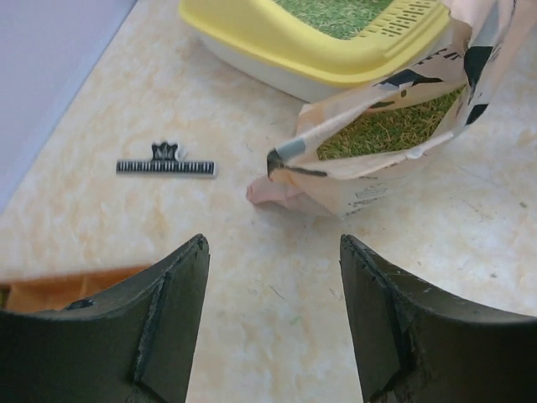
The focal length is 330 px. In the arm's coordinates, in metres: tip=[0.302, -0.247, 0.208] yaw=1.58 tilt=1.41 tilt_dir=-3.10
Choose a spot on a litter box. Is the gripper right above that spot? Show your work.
Litter box: pixel (254, 35)
Spot straight below the gripper: (325, 322)
Gap right in the picture ≈ -0.046 m
Gap up in the picture ≈ 0.304 m
Picture right, in the arm's axes = (cos(yaw), sin(yaw)) = (cos(1.58), sin(1.58)) = (-0.009, 1.000)
Picture up, in the arm's axes = (-sin(yaw), cos(yaw)) = (-1.000, -0.009)
Move = gap right × picture right + gap up × picture up = -0.046 × (-0.009, 1.000) + 0.304 × (-1.000, -0.009) = (-0.304, -0.049) m
Goal = tip + move = (0.302, -0.247) + (-0.304, -0.049) = (-0.002, -0.296) m
Distance to move = √((-0.304)² + (-0.049)²) = 0.308 m
Lined up (within 0.02 m)? 0.308 ≥ 0.02, so no
